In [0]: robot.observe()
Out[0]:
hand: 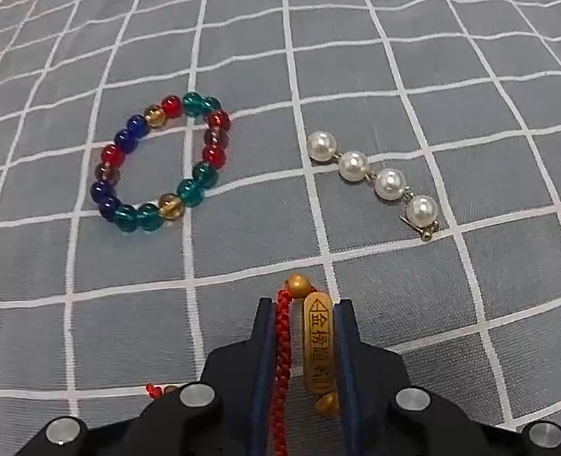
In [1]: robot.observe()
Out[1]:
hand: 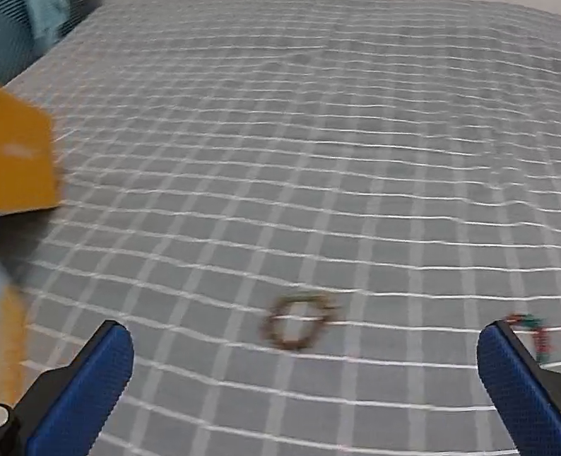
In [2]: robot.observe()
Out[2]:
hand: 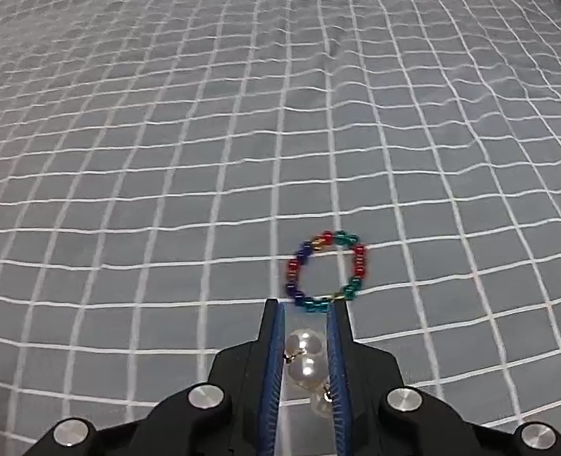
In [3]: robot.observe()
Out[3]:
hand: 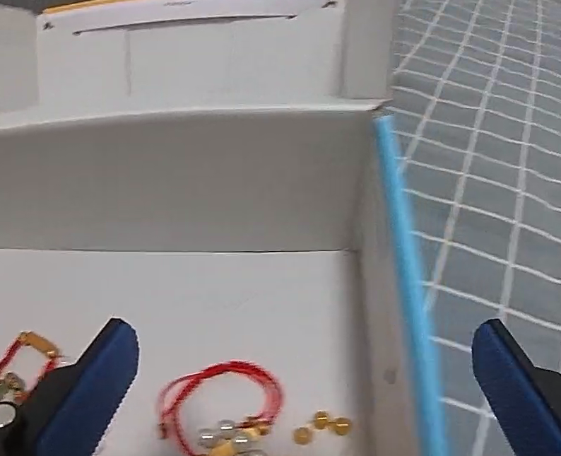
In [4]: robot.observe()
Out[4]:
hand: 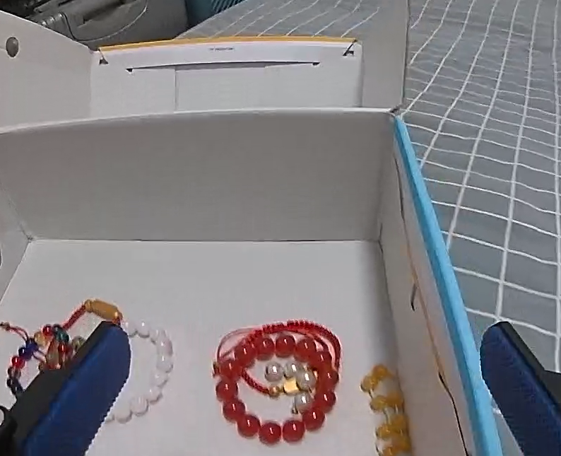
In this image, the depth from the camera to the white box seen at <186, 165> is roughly 31.1 centimetres.
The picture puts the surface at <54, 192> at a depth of 33.3 centimetres.
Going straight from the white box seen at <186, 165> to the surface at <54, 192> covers 12.7 centimetres.
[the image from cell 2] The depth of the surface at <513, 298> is 28.0 centimetres.
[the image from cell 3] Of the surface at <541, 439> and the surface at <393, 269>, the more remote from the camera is the surface at <393, 269>.
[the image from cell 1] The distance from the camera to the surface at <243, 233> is 44.5 centimetres.
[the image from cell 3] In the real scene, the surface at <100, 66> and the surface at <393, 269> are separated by 39.4 centimetres, point to point.
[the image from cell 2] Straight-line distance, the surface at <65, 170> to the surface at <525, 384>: 45.0 centimetres.
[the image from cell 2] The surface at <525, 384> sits 24.1 centimetres from the camera.
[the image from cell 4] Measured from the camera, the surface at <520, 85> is 59.3 centimetres away.
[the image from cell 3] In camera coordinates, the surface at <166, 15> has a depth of 39.6 centimetres.
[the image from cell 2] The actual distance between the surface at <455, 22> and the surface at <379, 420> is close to 63.8 centimetres.
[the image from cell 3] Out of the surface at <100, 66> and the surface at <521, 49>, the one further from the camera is the surface at <521, 49>.
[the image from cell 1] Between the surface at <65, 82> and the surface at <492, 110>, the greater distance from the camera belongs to the surface at <65, 82>.
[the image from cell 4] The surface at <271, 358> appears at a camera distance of 27.9 centimetres.
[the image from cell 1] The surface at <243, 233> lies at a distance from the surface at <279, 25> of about 64.4 centimetres.
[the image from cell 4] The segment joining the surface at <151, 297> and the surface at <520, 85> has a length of 61.9 centimetres.
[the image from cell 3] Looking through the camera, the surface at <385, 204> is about 17.8 centimetres away.
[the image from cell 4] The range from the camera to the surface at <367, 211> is 33.2 centimetres.
